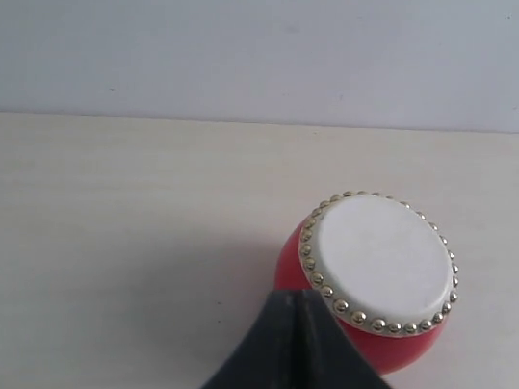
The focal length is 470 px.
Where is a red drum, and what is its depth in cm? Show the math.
Pixel: (380, 266)
Endpoints: (307, 217), (442, 326)
Apparent size = √((442 − 307)² + (326 − 217)²) = 174 px
Physical size ≈ 12.6 cm
Distance from the camera = focal length × physical size ÷ apparent size = 470 × 12.6 ÷ 174 = 34.0 cm
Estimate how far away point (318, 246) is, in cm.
34.5
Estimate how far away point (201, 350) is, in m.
0.387
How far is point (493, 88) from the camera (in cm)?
61.2
